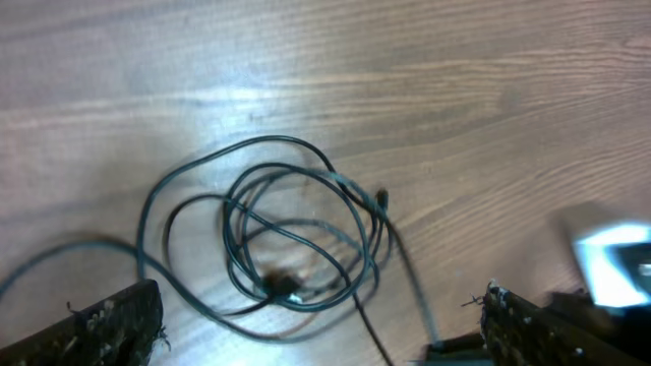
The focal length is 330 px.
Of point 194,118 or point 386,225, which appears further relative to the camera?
point 386,225

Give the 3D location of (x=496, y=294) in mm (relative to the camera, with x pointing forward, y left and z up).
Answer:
(90, -47, -30)

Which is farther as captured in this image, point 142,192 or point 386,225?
point 386,225

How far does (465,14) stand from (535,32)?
12.4cm

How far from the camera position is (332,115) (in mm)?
333

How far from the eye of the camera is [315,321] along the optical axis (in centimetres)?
34.4

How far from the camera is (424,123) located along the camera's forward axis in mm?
379

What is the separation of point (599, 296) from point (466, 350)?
71mm

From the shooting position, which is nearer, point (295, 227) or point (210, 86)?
point (210, 86)

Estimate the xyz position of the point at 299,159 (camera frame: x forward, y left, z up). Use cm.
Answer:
(32.4, 2.6, 2.4)

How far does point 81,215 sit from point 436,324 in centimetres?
39.3

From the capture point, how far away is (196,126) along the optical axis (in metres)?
0.285

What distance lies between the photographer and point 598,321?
0.560 ft

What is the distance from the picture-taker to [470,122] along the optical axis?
0.405m

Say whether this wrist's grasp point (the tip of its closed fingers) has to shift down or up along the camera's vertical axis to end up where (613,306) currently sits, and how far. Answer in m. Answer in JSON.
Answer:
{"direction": "down", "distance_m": 0.020}

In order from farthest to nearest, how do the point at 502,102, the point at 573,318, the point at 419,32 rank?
1. the point at 502,102
2. the point at 419,32
3. the point at 573,318

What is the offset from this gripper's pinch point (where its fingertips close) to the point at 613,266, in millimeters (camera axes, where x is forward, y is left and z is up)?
(44, -123, -2)

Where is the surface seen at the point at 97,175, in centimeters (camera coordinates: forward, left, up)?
(26.0, 18.2, 0.7)

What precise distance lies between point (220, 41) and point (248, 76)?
0.123 ft

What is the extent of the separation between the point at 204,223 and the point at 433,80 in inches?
11.45

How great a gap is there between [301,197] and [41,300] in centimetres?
22.2

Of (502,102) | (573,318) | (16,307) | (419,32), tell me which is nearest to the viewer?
(573,318)

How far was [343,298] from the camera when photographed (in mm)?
354

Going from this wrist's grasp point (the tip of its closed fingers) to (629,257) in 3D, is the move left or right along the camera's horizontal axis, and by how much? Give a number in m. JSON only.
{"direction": "right", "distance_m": 0.127}

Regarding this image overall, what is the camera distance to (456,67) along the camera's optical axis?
1.281 ft

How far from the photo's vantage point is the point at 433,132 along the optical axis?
0.384 metres

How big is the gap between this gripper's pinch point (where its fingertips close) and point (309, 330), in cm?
27.5
